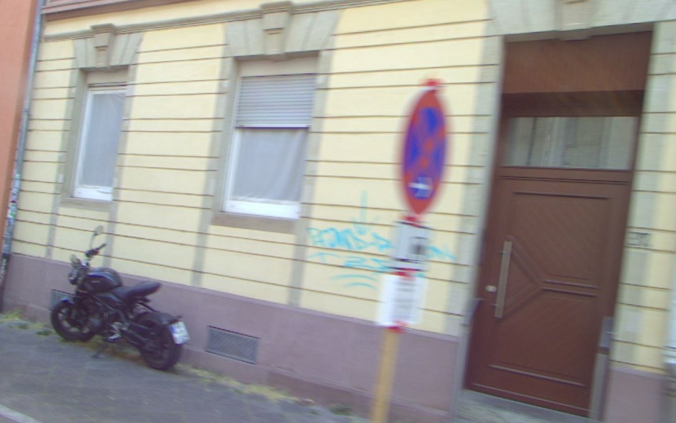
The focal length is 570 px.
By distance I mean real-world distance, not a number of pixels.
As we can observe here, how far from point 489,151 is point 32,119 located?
6.39 m

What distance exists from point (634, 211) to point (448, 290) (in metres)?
1.71

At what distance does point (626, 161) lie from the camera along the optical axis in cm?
541

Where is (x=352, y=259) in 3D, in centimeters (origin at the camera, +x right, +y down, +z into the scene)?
(13, 46, 564)

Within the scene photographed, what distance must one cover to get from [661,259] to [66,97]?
23.5 feet

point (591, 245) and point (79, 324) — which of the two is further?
point (79, 324)

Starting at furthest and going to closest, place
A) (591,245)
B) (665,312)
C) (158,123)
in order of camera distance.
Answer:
(158,123)
(591,245)
(665,312)

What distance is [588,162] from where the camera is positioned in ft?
18.1

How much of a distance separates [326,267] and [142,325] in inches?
81.4

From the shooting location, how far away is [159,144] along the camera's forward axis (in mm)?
6844

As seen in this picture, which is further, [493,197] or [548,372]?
[493,197]

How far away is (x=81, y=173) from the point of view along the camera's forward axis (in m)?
7.73

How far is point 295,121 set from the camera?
6325 millimetres

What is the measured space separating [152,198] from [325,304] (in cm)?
264

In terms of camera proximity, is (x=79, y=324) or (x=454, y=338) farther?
(x=79, y=324)

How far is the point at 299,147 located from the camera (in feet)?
20.6

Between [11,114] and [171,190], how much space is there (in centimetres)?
329

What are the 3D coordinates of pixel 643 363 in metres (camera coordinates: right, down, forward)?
(2.29, 1.12, 4.56)

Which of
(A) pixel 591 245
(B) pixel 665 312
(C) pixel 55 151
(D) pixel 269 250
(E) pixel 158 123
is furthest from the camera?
(C) pixel 55 151

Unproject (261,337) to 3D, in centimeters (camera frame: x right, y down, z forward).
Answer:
(-81, 127, 583)

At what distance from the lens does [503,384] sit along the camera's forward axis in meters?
5.51

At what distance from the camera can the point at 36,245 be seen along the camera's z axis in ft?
24.9

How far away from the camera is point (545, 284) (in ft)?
18.1
